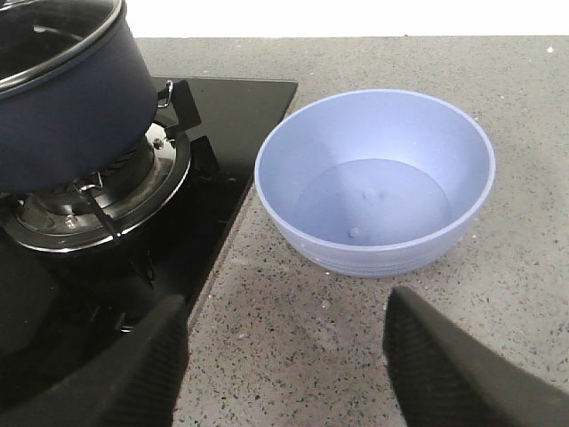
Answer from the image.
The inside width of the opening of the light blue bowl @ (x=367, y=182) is 14.1 cm.
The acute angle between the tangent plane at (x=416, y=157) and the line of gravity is 17°.
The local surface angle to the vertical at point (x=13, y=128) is 8°.
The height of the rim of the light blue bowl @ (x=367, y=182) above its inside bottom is 6.6 cm.
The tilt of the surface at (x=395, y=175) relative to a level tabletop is 28°.
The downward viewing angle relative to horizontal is 48°.
